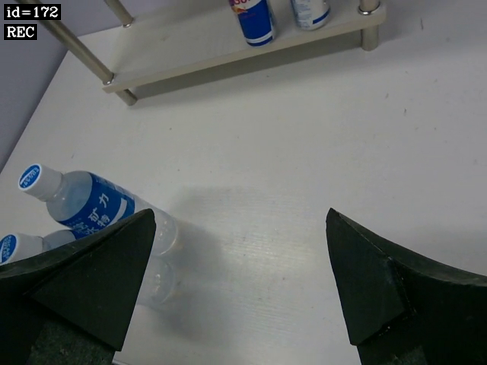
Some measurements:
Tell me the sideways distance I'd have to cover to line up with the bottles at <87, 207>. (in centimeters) 16 left
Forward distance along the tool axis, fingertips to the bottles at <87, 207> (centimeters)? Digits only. 9
